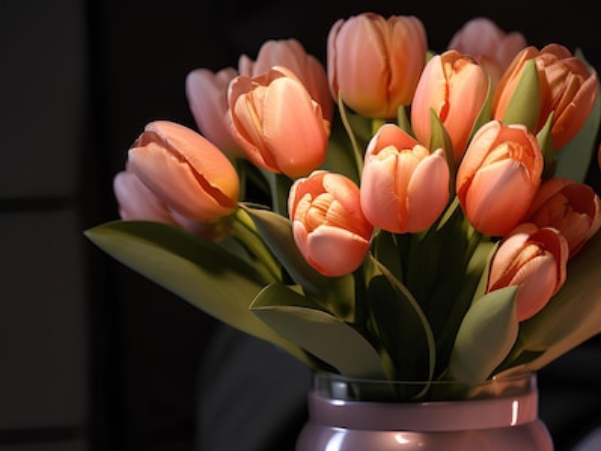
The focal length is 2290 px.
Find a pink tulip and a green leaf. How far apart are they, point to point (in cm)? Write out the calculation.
Pink tulip: at (499, 177), depth ≈ 105.3 cm
Green leaf: at (190, 272), depth ≈ 112.8 cm
Offset in the image plane ≈ 15.7 cm
Depth offset = 112.8 - 105.3 = 7.5 cm
Straight-line distance = sqrt(offset in the image plane^2 + depth offset^2) = sqrt(15.7^2 + 7.5^2) = 17.4 cm
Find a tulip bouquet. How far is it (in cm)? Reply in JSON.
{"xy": [411, 204], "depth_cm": 105.9}
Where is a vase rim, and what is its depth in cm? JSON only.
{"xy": [419, 389], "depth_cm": 112.8}
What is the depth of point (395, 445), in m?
1.121
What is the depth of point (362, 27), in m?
1.116
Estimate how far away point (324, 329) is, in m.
1.090
